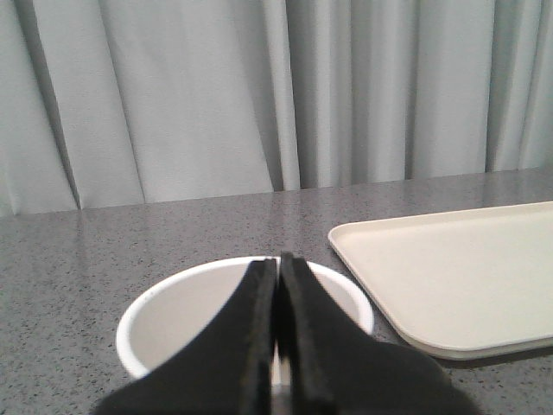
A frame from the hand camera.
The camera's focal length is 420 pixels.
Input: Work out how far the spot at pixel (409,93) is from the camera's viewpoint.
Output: 67.9 cm
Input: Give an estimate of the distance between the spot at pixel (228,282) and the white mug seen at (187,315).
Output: 2.4 cm
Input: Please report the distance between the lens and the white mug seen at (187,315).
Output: 19.5 cm
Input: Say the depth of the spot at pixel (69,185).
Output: 59.7 cm
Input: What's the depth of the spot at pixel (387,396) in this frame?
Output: 5.5 cm
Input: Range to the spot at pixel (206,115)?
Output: 60.4 cm
